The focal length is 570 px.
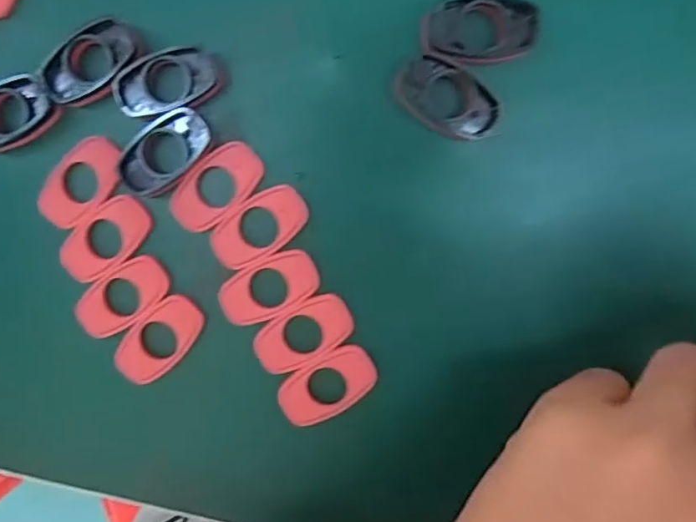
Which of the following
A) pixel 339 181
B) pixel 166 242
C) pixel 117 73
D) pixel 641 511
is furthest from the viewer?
pixel 339 181

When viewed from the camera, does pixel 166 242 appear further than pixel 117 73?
Yes

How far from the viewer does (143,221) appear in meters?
0.18

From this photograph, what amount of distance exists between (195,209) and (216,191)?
0.40 inches

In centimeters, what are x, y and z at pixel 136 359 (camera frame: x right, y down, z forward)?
(-7.1, 3.2, 18.6)

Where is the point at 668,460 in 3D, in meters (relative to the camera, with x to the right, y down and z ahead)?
(0.068, 0.043, 0.136)

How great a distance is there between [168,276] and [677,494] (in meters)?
0.15

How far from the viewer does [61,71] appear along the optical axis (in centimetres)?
16.6

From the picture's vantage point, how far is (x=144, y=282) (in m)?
0.18

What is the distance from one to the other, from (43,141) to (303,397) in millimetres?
121

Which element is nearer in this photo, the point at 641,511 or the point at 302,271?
the point at 641,511

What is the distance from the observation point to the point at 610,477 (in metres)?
0.14

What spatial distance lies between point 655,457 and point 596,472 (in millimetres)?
13

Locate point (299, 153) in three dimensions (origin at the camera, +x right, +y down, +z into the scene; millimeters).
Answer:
(-27, -58, 301)

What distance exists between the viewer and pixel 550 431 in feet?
0.49

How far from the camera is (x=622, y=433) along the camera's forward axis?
0.466 ft

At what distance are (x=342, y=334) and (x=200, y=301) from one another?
0.05m

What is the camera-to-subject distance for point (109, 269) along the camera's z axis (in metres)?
0.18

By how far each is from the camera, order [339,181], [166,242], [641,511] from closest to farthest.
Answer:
[641,511], [166,242], [339,181]

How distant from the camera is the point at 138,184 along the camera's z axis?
17.3 cm

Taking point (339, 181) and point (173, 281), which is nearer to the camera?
point (173, 281)

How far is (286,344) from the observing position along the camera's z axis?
188 millimetres
